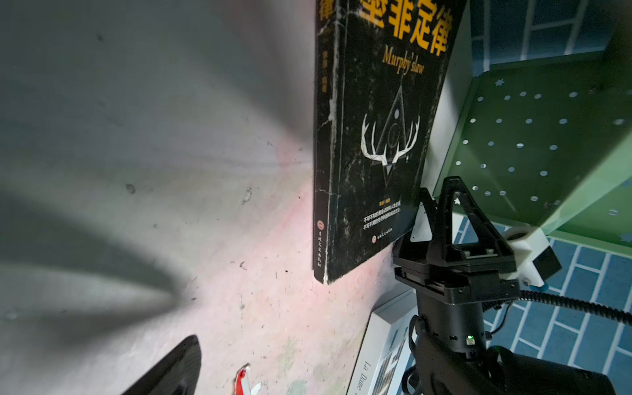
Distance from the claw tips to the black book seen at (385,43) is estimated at 0.15 metres.
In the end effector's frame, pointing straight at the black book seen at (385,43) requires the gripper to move up.
